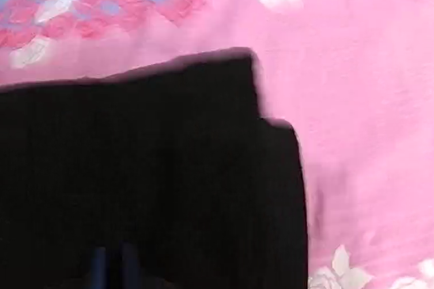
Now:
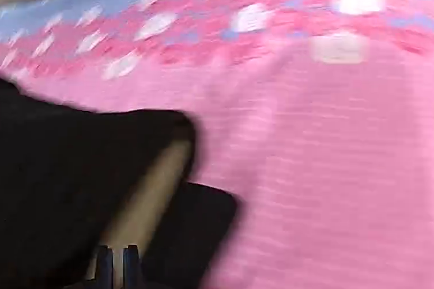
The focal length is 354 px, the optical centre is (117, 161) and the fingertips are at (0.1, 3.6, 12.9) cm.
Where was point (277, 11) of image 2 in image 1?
out of view
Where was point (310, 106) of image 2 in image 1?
[279, 42]
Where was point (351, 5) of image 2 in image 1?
out of view
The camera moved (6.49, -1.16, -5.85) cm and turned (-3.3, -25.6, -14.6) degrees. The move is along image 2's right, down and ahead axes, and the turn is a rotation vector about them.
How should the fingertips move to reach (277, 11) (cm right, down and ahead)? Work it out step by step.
In image 1: out of view, so can't triangulate
Estimated depth ≈ 22.8 cm
Right of the camera ≈ 12.0 cm
Down from the camera ≈ -11.2 cm
From the fingertips = (right, down, depth) − fingertips = (12.0, -11.2, 22.8) − (0.1, 3.6, 12.9) = (11.9, -14.8, 9.9) cm
Between the fingers? no
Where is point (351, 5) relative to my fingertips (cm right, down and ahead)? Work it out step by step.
In image 1: out of view, so can't triangulate
Estimated depth ≈ 18.9 cm
Right of the camera ≈ 16.3 cm
Down from the camera ≈ -10.9 cm
From the fingertips = (right, down, depth) − fingertips = (16.3, -10.9, 18.9) − (0.1, 3.6, 12.9) = (16.2, -14.5, 6.0) cm
Between the fingers? no
